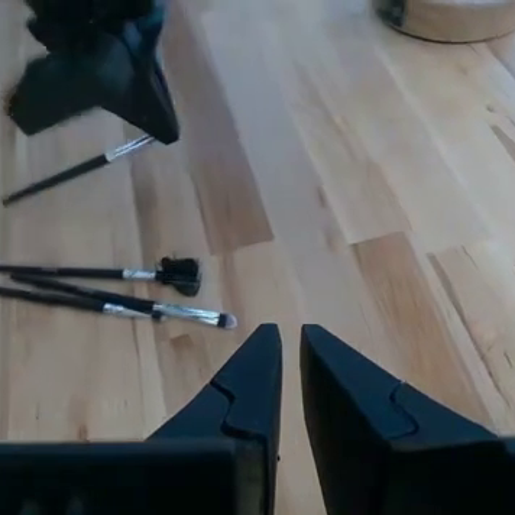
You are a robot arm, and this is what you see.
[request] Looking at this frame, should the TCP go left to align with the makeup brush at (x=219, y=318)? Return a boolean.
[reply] True
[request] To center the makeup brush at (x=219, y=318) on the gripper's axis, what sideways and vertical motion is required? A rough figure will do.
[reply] Left 3 centimeters / down 8 centimeters.
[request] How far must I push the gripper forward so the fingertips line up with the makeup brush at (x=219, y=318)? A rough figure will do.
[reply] Around 16 centimeters.
